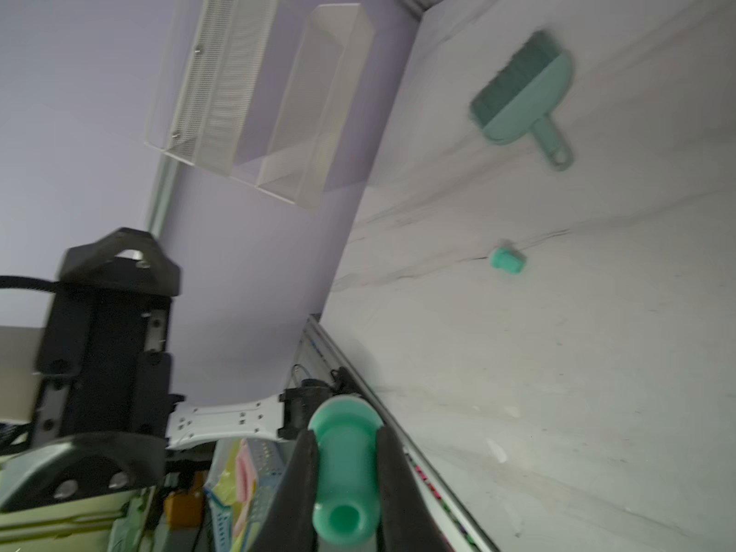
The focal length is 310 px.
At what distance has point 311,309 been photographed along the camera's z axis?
2.671 feet

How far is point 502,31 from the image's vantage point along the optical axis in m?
0.491

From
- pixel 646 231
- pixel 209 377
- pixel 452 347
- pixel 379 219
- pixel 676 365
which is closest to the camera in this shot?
pixel 676 365

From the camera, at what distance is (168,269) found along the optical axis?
0.595 ft

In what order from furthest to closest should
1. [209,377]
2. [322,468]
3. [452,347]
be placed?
[209,377] > [452,347] > [322,468]

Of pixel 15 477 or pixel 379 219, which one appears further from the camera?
pixel 379 219

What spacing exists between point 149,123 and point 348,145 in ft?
1.307

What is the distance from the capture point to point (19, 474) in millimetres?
126

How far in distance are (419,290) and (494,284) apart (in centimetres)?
13.0

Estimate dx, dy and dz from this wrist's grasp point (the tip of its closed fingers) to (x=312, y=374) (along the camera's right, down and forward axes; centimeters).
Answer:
(-12.9, 17.0, 64.1)

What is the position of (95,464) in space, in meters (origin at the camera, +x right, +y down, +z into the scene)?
(-0.136, 0.087, 0.145)

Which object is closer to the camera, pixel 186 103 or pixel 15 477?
pixel 15 477

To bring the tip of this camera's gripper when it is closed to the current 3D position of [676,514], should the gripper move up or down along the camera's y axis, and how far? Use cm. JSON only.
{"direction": "down", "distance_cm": 11.9}

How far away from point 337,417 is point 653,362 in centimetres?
31.5

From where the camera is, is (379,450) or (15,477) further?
(15,477)

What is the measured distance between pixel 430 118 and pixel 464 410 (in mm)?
470

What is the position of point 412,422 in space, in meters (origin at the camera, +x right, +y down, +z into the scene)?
(0.064, 0.202, 0.472)

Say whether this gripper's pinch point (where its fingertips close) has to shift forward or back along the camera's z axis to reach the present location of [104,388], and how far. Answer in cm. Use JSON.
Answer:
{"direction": "forward", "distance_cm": 8.2}

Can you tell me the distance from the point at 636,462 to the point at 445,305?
243 mm

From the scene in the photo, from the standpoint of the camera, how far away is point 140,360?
189mm

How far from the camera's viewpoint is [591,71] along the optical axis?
37.2cm

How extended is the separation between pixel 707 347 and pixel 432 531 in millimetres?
319

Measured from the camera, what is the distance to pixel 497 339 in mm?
395

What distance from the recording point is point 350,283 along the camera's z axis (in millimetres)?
690

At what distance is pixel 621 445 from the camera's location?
28.8 centimetres

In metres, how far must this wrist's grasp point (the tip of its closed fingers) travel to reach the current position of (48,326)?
0.188

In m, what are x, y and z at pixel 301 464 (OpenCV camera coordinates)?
(-0.017, 0.044, 0.077)
